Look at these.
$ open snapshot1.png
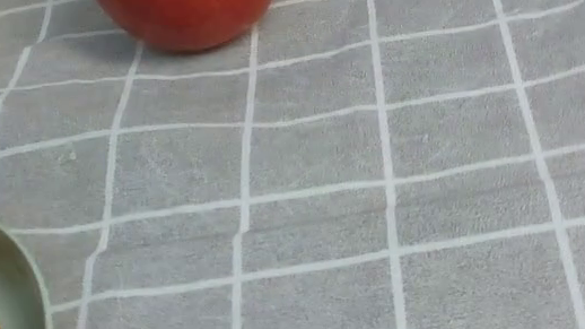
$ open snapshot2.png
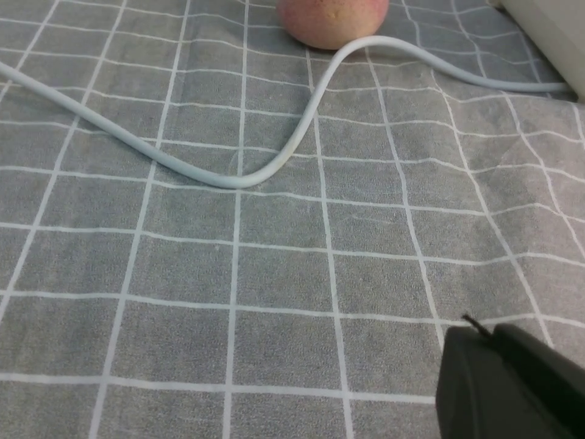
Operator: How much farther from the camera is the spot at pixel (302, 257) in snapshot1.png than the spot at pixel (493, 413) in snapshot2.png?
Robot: 234 mm
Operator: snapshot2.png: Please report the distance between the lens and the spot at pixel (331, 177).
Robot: about 308 mm
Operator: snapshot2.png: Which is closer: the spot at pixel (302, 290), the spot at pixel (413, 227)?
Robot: the spot at pixel (302, 290)
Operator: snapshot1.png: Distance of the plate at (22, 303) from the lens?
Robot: about 310 mm
